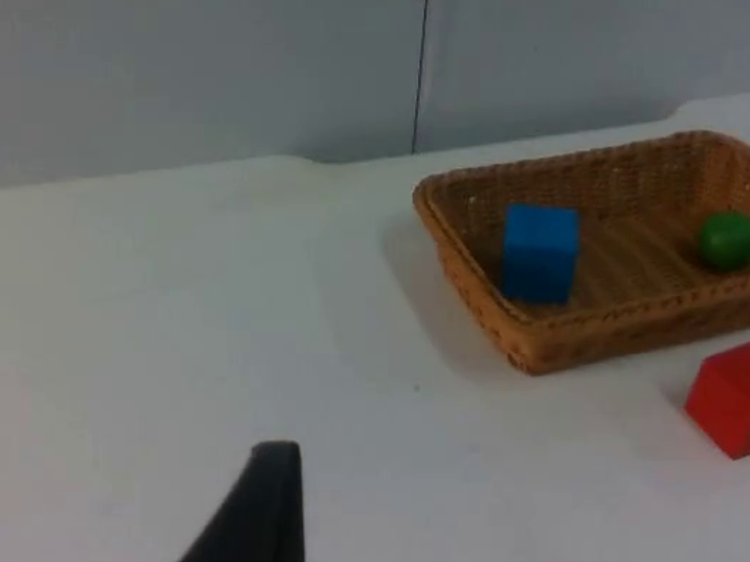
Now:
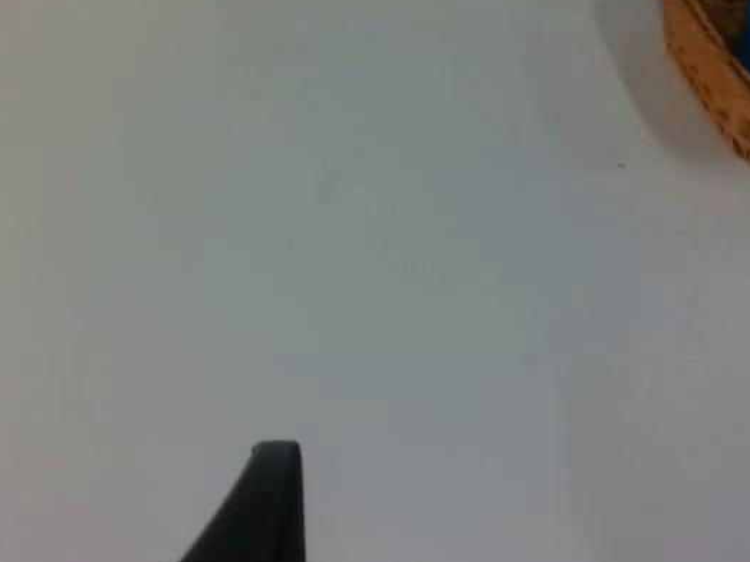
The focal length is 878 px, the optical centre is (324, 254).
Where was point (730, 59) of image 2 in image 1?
[491, 289]
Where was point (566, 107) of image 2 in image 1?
[364, 335]
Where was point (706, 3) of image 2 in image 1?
[472, 231]
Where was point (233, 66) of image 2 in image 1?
[47, 325]
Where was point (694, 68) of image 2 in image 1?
[467, 292]
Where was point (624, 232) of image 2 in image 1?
[424, 453]
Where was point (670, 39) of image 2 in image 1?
[445, 266]
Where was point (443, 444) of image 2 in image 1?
out of view
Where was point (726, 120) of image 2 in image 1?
[499, 337]
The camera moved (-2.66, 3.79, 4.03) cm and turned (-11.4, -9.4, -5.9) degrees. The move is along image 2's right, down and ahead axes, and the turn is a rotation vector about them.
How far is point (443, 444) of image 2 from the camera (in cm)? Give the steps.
Match in image 1: out of view, so can't triangulate
Estimated depth ≈ 42.5 cm
